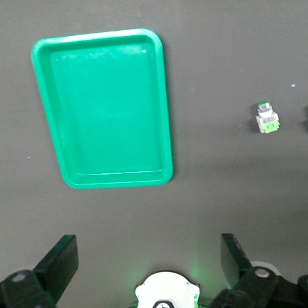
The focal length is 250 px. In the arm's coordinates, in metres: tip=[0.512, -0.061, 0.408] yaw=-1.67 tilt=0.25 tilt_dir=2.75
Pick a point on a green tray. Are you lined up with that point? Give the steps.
Green tray: at (107, 110)
Going straight down, the gripper lands at: (174, 123)
Offset right in the image: about -0.149 m
Offset up in the image: about 0.031 m
Image right, in the arm's axes = (cos(yaw), sin(yaw)) = (cos(-1.67), sin(-1.67)) = (-0.099, -0.995)
Image up, in the arm's axes = (-sin(yaw), cos(yaw)) = (0.995, -0.099)
Move = offset right * image right + offset up * image up = -0.149 * (-0.099, -0.995) + 0.031 * (0.995, -0.099) = (0.046, 0.145) m
Target = tip + move = (0.512, -0.061) + (0.046, 0.145) = (0.558, 0.084) m
Distance to move = sqrt(0.046^2 + 0.145^2) = 0.152 m
Lined up (within 0.02 m)? 0.152 >= 0.02, so no
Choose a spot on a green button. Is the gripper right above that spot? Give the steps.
Green button: at (267, 119)
Going straight down, the gripper lands at: (174, 123)
Offset right in the image: about 0.195 m
Offset up in the image: about 0.014 m
Image right, in the arm's axes = (cos(yaw), sin(yaw)) = (cos(-1.67), sin(-1.67)) = (-0.099, -0.995)
Image up, in the arm's axes = (-sin(yaw), cos(yaw)) = (0.995, -0.099)
Move = offset right * image right + offset up * image up = 0.195 * (-0.099, -0.995) + 0.014 * (0.995, -0.099) = (-0.005, -0.195) m
Target = tip + move = (0.512, -0.061) + (-0.005, -0.195) = (0.507, -0.256) m
Distance to move = sqrt((-0.005)^2 + (-0.195)^2) = 0.195 m
Lined up (within 0.02 m)? 0.195 >= 0.02, so no
